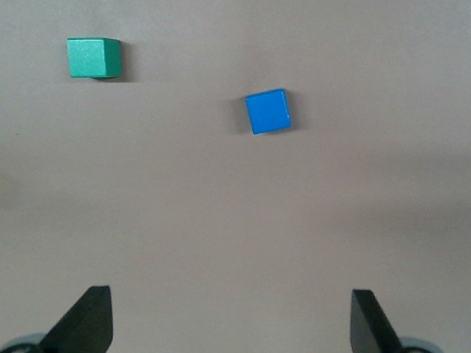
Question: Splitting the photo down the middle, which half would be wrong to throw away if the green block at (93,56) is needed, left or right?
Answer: left

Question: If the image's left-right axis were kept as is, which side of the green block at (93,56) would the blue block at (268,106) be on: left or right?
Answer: right

